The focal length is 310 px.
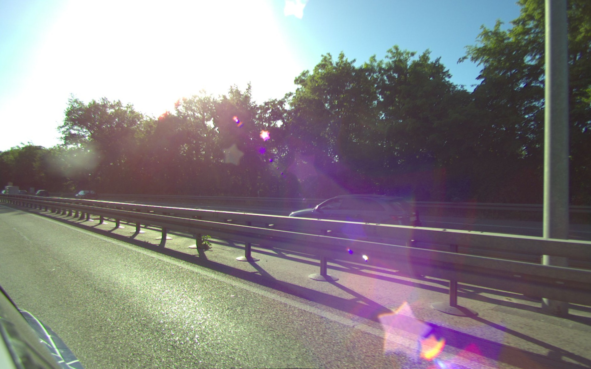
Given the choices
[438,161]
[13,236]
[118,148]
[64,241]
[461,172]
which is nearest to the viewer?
[64,241]

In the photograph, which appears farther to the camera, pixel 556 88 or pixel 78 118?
pixel 78 118

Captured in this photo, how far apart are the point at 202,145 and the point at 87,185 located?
4396 cm

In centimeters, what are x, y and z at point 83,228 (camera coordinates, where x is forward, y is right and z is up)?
(1189, -804, -170)

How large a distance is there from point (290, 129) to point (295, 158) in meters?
2.83

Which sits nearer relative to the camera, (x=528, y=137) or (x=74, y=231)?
(x=74, y=231)

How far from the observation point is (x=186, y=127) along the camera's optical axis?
133 ft

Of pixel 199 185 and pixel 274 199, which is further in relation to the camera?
pixel 199 185

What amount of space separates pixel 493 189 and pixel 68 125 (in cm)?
6552

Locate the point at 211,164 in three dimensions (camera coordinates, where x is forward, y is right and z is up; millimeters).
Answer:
(35373, -9150, 2127)

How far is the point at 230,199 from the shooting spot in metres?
29.7

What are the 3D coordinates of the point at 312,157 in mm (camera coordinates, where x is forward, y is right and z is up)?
(25757, 1778, 2075)

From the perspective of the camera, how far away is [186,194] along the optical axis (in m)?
40.5

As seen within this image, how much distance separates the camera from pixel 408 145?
19294 mm

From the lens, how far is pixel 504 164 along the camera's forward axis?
1686 cm

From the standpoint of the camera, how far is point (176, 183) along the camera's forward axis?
137 ft

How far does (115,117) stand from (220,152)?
1369 inches

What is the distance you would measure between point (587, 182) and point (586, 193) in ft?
1.76

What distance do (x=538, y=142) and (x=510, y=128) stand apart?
165cm

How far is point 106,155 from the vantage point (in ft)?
195

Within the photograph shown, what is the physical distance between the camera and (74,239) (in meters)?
9.20

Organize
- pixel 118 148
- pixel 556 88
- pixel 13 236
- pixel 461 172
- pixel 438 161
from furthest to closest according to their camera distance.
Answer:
1. pixel 118 148
2. pixel 438 161
3. pixel 461 172
4. pixel 13 236
5. pixel 556 88

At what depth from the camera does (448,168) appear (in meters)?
19.0
